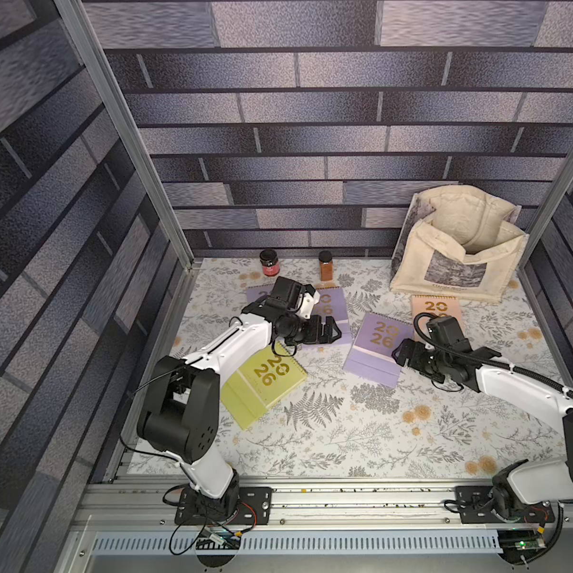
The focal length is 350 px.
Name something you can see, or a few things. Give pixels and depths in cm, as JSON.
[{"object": "amber spice jar", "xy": [325, 256], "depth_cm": 110.7}, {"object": "red-labelled dark jar", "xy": [270, 262], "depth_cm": 113.0}, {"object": "beige canvas tote bag", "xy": [466, 241], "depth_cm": 112.2}]
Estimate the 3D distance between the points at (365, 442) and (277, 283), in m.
0.44
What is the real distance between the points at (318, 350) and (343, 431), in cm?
24.0
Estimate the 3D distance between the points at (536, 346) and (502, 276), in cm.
22.6
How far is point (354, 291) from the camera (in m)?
1.15
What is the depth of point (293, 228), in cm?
117.9
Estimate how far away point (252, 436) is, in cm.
85.2
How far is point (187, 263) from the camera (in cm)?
125.8
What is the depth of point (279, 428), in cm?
86.8
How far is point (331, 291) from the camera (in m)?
1.14
